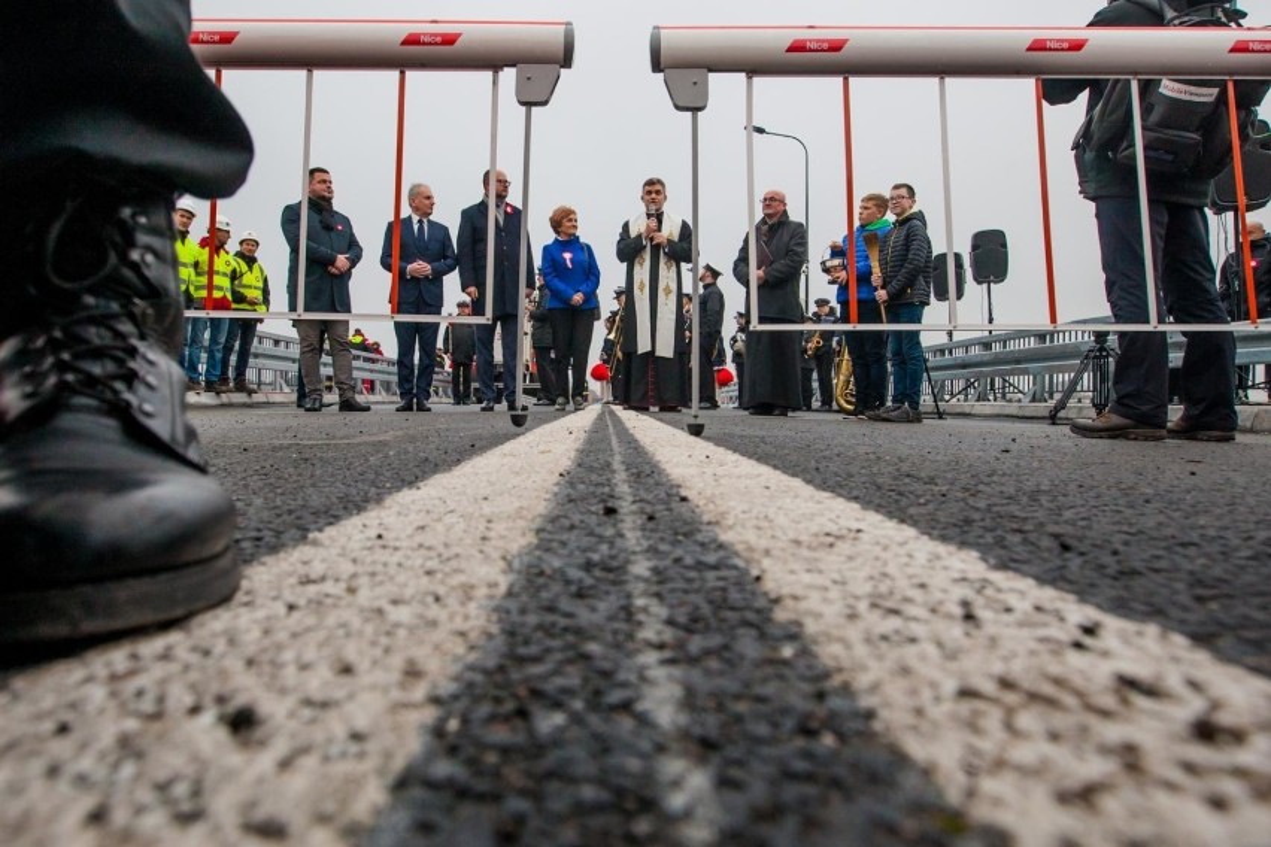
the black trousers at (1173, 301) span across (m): 0.421
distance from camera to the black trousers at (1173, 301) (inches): 153.4
